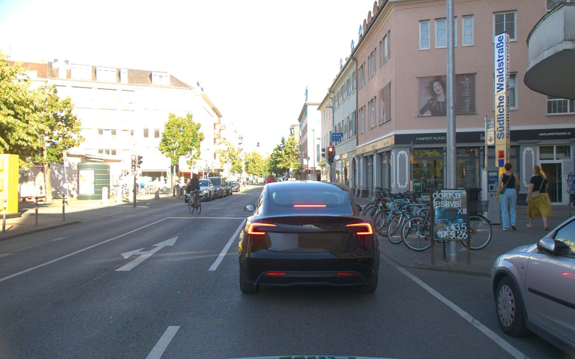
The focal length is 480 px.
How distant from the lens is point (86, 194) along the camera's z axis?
3604 cm

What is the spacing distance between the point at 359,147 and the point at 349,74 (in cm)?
844

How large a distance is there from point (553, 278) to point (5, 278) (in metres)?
7.68

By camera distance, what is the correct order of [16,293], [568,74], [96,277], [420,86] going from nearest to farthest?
[16,293], [96,277], [568,74], [420,86]

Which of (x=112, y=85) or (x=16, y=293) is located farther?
(x=112, y=85)

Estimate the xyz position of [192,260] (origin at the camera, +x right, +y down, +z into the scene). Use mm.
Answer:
(-1852, 1486, 8993)

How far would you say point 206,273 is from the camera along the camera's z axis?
25.3 ft

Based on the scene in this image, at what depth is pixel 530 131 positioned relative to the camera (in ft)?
82.5

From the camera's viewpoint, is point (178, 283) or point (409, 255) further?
point (409, 255)

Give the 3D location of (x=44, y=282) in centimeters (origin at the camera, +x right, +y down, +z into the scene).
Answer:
(-374, 152, 731)

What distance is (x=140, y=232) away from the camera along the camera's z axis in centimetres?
1432

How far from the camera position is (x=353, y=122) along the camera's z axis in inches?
1662

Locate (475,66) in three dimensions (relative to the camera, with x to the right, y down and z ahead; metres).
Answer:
(9.90, -5.66, 26.10)

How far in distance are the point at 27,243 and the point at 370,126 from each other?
2605 centimetres

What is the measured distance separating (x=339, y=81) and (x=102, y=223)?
3501 centimetres

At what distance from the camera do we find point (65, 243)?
12174mm

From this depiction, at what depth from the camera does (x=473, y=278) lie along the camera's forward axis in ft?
24.5

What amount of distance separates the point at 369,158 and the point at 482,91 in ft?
41.2

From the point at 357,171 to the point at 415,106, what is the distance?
42.2 ft

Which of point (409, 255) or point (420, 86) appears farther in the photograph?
point (420, 86)

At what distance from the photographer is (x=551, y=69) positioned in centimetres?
1052

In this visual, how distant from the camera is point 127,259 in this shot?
359 inches

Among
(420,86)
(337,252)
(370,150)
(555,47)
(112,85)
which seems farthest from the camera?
(112,85)
